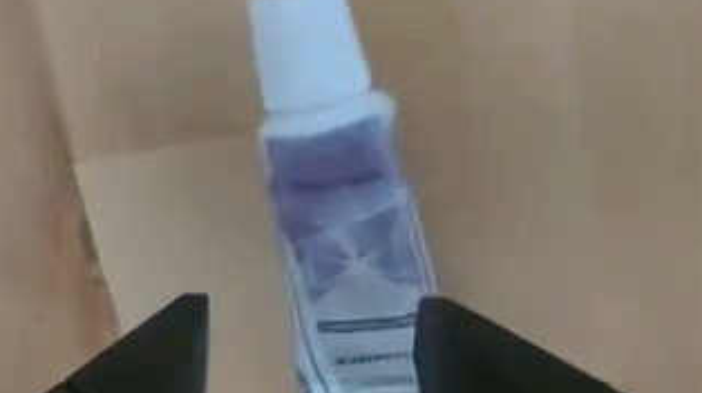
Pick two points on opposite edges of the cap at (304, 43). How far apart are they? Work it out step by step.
Real size ~ 1.6 cm
Edges: (255, 55), (354, 33)
Size in pixels = sqrt((354 - 255)**2 + (55 - 33)**2) = 101 px
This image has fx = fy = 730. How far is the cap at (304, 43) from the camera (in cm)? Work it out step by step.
Depth = focal length * real size / size in pixels = 730 * 1.6 / 101 = 11.6 cm
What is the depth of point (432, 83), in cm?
12.6
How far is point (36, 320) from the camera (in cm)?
15.6
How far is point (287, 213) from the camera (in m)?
0.120
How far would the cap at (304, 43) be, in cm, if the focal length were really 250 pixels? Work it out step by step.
Depth = focal length * real size / size in pixels = 250 * 1.6 / 101 = 4.0 cm
